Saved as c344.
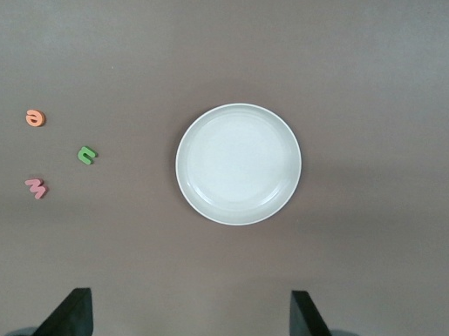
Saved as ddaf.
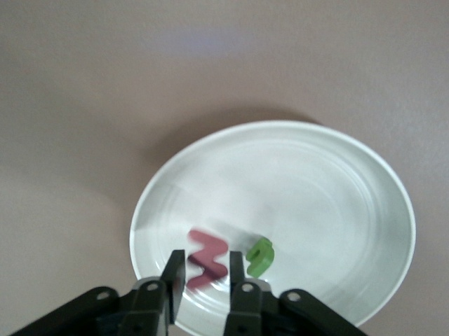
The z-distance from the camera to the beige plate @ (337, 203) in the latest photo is 0.195 m.
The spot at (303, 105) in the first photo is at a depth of 0.538 m.
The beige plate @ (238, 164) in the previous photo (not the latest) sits 0.553 m from the camera.
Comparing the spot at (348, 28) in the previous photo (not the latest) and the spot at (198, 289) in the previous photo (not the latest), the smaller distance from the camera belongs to the spot at (348, 28) in the previous photo (not the latest).
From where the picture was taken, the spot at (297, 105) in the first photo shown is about 0.537 m away.
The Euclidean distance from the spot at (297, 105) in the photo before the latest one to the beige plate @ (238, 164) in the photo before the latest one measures 0.133 m.
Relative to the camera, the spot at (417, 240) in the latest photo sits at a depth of 0.212 m.
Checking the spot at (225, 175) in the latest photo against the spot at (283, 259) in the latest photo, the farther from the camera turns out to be the spot at (283, 259) in the latest photo.
